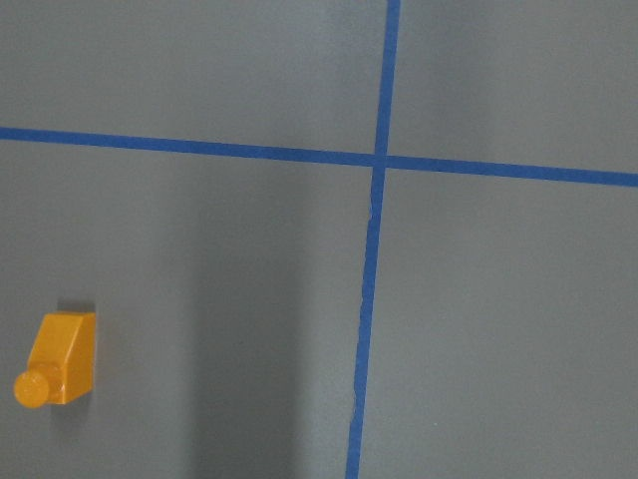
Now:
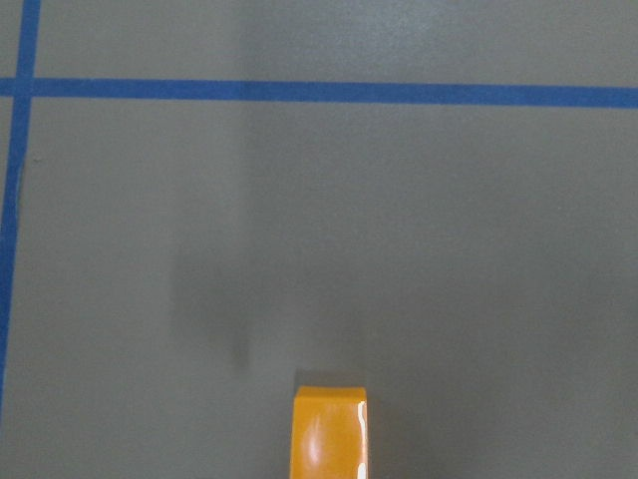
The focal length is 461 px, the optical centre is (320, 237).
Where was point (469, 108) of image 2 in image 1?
[162, 156]
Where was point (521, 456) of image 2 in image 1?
[178, 356]
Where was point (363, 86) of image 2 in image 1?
[102, 139]
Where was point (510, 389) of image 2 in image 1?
[175, 319]
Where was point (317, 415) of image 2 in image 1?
[53, 326]
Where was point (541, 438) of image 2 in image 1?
[190, 347]
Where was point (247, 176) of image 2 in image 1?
[34, 190]
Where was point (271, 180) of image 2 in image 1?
[47, 193]
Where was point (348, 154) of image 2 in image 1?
[92, 180]
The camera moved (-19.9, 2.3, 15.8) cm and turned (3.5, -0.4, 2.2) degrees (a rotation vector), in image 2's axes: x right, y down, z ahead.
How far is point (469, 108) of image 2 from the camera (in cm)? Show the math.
Match in image 1: (162, 156)
Lens distortion: small
Corrected for the turn = (162, 156) rotated by (-3.5, 0.4, -2.2) degrees = (164, 191)
Disparity in x = 164 − 469 = -305 px
Pixels from centre = 164 − 320 = -156 px
Depth = (focal length × move right − pixels from centre × move ahead) / disparity = (461 × (-19.9) − (-156) × 15.8) / (-305) = (-9173.9 − (-2464.8)) / (-305) = -6709.1 / (-305) = 22.0 cm
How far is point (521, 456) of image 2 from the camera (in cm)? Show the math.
Match in image 1: (178, 356)
Lens distortion: small
Corrected for the turn = (178, 356) rotated by (-3.5, 0.4, -2.2) degrees = (184, 392)
Disparity in x = 184 − 521 = -337 px
Pixels from centre = 184 − 320 = -136 px
Depth = (focal length × move right − pixels from centre × move ahead) / disparity = (461 × (-19.9) − (-136) × 15.8) / (-337) = (-9173.9 − (-2148.8)) / (-337) = -7025.1 / (-337) = 20.8 cm
